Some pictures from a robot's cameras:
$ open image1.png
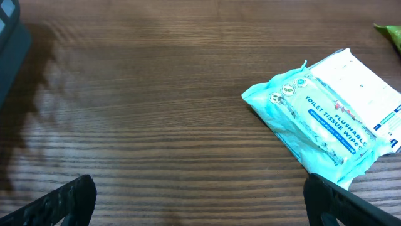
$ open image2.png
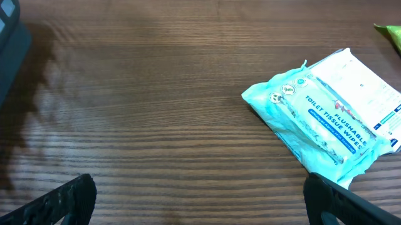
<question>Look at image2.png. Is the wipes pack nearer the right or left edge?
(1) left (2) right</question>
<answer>(2) right</answer>
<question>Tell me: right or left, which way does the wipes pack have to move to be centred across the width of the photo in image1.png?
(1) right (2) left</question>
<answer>(2) left</answer>
